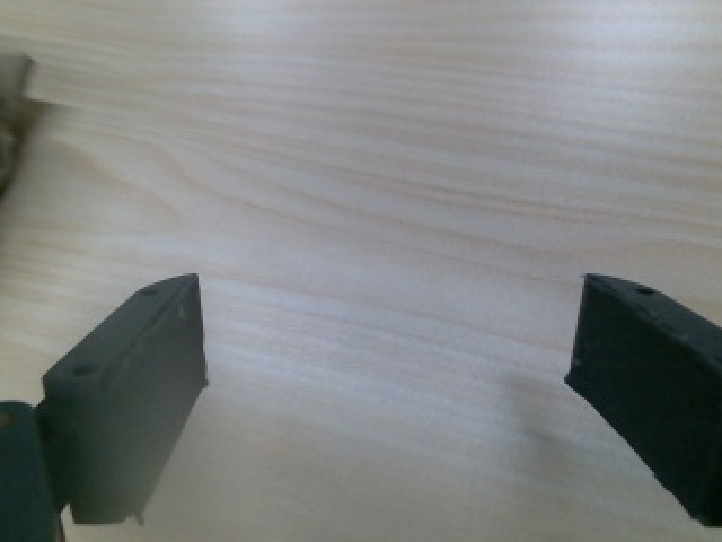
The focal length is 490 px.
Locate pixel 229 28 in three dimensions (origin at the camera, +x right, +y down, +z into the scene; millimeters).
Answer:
(-55, -102, 202)

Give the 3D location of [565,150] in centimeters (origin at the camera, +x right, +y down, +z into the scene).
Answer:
(6.5, -3.9, 15.9)

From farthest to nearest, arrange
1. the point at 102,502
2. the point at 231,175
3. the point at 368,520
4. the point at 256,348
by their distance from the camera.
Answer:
1. the point at 231,175
2. the point at 256,348
3. the point at 368,520
4. the point at 102,502

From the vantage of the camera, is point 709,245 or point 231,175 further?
point 231,175

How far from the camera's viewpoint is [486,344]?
0.440 feet

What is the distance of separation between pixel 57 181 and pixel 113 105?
3.8 centimetres

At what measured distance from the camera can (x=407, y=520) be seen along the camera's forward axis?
0.118 metres

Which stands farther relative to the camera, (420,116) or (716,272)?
(420,116)

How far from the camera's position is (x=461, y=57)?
0.182m

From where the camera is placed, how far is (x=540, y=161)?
0.158 metres

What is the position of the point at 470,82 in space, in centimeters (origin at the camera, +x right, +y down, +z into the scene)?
(3.9, -6.7, 17.6)

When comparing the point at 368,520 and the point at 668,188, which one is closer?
the point at 368,520

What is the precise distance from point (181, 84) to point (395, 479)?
164 mm

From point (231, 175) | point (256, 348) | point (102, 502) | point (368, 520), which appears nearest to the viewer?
point (102, 502)

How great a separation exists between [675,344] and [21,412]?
91mm

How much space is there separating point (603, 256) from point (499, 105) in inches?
2.50

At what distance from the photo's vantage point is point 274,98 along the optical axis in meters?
0.182

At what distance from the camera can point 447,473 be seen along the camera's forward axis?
0.398ft

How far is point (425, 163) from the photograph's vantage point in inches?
6.39

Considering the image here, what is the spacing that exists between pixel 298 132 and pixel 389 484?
0.118m

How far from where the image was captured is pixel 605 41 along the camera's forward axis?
0.584ft

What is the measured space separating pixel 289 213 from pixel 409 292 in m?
0.048

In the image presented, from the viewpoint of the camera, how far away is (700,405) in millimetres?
70
